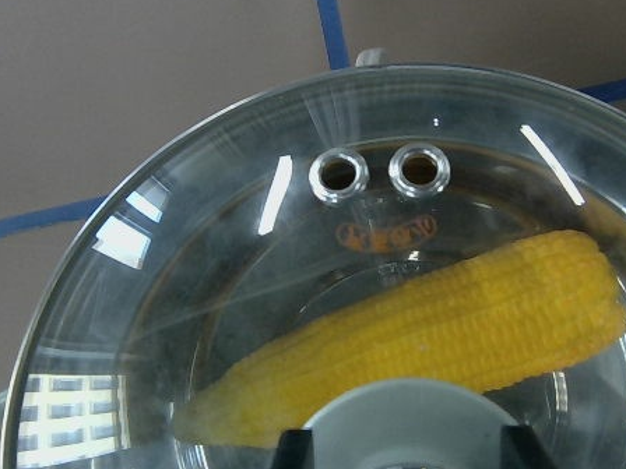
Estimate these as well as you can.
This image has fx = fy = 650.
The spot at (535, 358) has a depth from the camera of 23 centimetres.
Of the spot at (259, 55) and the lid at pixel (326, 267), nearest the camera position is the lid at pixel (326, 267).
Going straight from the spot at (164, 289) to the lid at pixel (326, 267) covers 7 centimetres.
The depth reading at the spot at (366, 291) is 27 centimetres.
